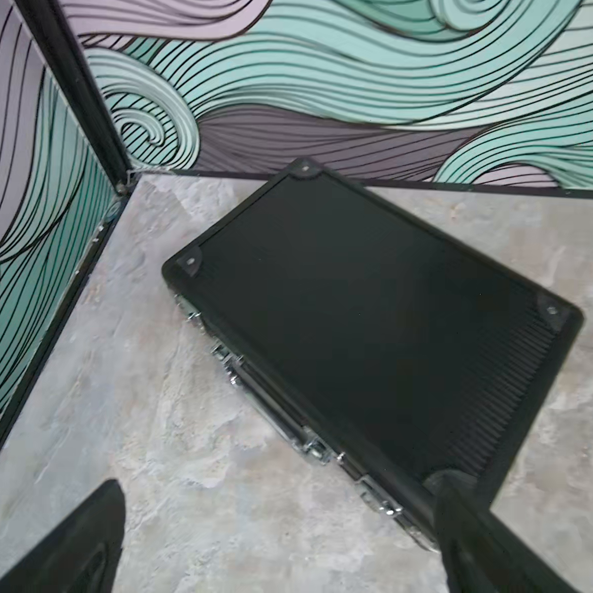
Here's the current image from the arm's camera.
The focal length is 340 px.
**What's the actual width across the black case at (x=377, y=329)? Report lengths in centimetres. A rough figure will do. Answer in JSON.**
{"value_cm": 30}

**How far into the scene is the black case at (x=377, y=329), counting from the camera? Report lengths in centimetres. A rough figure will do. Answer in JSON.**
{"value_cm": 28}

